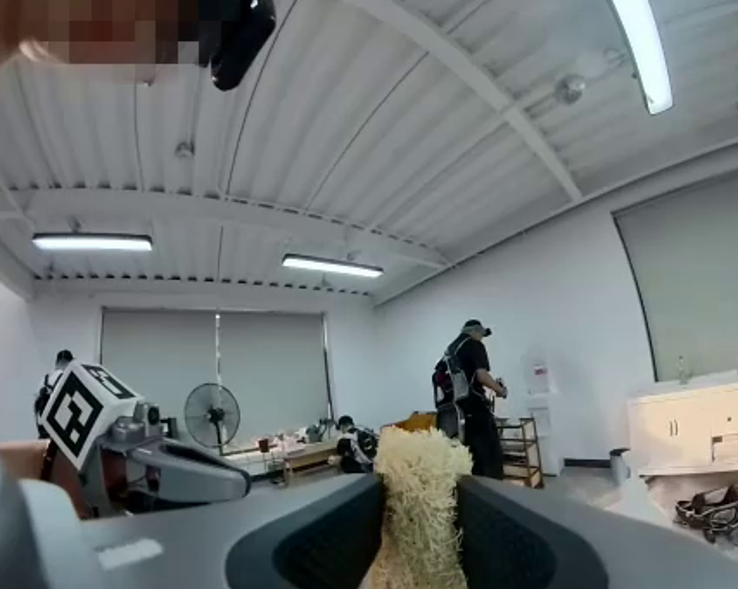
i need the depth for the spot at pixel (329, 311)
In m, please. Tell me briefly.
Depth: 4.65 metres.
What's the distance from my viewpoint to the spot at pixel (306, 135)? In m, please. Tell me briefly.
1.76 metres.
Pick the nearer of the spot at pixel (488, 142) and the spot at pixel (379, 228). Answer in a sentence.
That's the spot at pixel (488, 142).
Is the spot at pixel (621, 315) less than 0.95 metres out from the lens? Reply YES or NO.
NO.
